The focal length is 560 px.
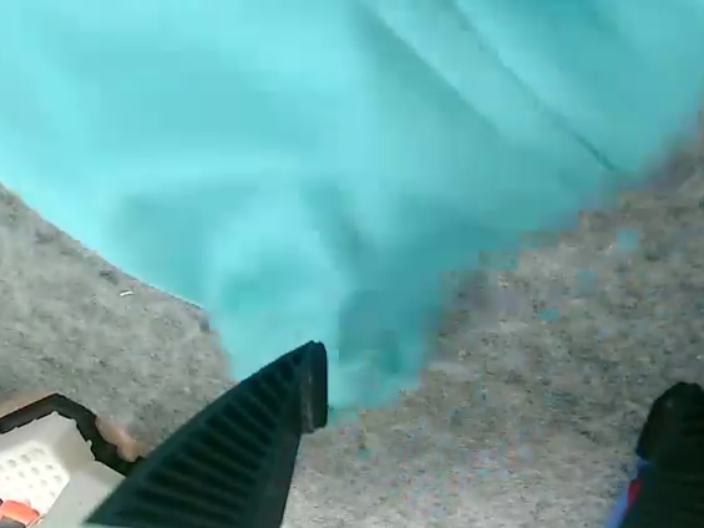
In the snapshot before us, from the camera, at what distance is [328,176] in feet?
0.470

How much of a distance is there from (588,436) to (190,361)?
0.446 feet

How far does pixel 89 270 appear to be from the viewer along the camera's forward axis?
0.183 meters

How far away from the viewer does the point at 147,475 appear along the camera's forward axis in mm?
85

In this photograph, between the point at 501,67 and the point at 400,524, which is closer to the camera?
the point at 501,67

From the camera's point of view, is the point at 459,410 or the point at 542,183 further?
the point at 459,410

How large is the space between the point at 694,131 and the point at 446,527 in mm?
178

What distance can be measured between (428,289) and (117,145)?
0.092 m

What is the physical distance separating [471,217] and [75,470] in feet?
0.655

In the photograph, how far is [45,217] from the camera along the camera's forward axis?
0.569ft

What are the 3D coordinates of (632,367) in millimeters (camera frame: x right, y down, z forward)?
(80, 30, 157)

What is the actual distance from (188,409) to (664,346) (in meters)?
0.164

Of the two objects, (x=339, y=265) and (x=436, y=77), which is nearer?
(x=436, y=77)

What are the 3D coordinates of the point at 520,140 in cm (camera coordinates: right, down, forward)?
(3.8, -2.8, 12.6)

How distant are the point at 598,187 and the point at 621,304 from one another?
3.6cm

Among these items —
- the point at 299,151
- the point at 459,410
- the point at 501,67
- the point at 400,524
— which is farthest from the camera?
the point at 400,524

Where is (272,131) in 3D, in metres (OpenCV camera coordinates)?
(-0.020, -0.033, 0.140)

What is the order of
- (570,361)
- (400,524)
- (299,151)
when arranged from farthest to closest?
(400,524) → (570,361) → (299,151)

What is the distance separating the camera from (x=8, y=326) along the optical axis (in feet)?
0.692

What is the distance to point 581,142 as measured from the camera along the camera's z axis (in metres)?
0.123

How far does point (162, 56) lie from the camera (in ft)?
0.442

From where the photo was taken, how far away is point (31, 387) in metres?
0.232

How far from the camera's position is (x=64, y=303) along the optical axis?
19.5 cm
